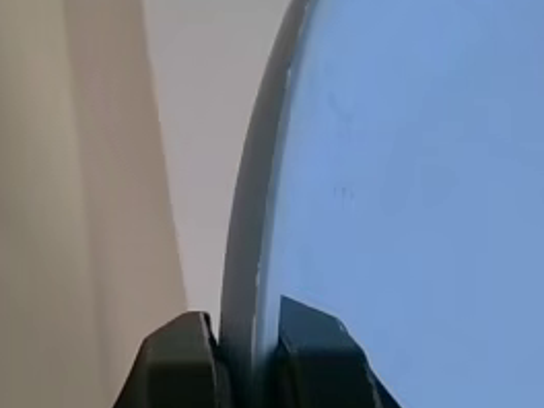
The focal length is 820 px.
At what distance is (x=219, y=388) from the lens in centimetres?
7.3

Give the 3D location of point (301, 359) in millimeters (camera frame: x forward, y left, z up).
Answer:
(75, -3, -14)

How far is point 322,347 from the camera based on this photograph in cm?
7.7

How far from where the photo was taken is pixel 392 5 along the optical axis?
0.422 feet

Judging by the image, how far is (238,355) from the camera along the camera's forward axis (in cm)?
7.9

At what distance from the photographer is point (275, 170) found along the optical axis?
3.28 inches

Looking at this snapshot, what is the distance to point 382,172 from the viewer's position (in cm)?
12.5

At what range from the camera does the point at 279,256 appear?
0.269ft

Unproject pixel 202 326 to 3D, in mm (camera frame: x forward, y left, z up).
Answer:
(87, 7, -13)

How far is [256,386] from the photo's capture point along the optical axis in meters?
0.08

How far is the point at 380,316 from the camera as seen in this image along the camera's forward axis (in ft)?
0.39
